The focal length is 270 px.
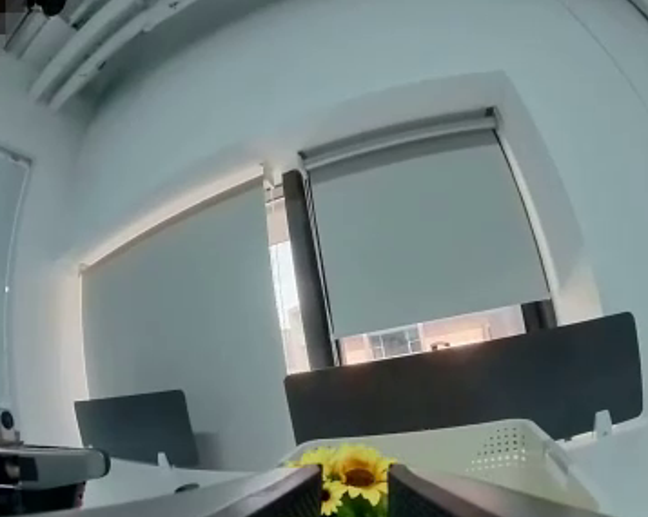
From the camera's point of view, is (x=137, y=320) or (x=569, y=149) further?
(x=137, y=320)

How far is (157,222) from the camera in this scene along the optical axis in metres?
1.15

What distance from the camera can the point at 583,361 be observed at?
14.47 inches

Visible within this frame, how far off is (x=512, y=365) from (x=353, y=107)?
0.83 metres

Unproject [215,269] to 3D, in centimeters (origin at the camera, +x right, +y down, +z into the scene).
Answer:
(-38.6, 2.9, 96.7)

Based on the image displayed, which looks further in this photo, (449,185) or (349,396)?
(449,185)

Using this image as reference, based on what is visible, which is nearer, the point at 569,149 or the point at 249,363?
the point at 569,149

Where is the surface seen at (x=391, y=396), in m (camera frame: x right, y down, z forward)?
(0.130, 0.268, 0.480)

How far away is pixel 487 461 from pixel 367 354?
1.962 feet

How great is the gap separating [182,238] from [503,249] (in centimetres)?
113.8

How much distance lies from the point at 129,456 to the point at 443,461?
103.3cm

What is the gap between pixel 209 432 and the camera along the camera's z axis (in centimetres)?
80.3

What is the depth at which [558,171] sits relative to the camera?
0.56 meters

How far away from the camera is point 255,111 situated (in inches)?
37.03

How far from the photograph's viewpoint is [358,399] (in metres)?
0.50

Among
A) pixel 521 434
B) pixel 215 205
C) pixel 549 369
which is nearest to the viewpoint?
pixel 521 434

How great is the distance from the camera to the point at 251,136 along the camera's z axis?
907 mm

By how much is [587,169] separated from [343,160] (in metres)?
0.74

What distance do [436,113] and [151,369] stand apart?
1402 mm

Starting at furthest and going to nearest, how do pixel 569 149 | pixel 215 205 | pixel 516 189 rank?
1. pixel 215 205
2. pixel 516 189
3. pixel 569 149

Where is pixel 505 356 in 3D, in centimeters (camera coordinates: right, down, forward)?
(34.3, 17.1, 42.7)

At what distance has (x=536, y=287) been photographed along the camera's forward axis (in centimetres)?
66.5

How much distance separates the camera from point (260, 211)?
3.184ft
